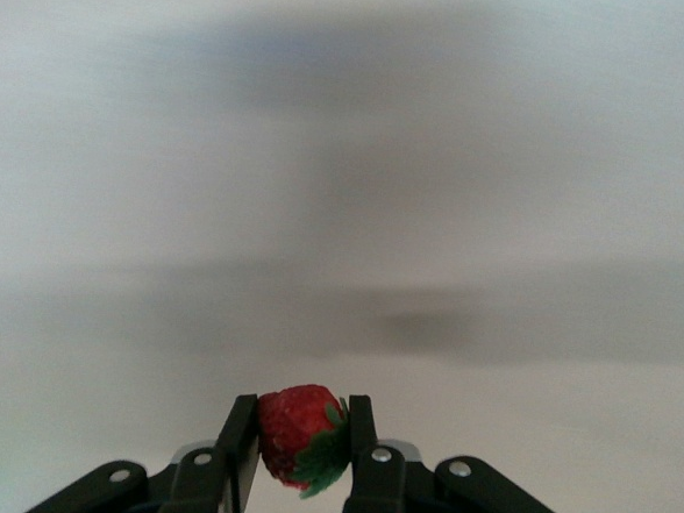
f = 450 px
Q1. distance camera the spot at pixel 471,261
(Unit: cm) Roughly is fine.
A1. 17cm

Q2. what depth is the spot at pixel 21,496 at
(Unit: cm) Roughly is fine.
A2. 32cm

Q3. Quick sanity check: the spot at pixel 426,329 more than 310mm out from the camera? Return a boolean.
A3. False

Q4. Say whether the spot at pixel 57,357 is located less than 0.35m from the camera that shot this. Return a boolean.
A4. True

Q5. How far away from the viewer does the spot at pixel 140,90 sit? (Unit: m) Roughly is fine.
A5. 0.17m

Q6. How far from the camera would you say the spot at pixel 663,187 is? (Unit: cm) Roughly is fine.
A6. 15cm

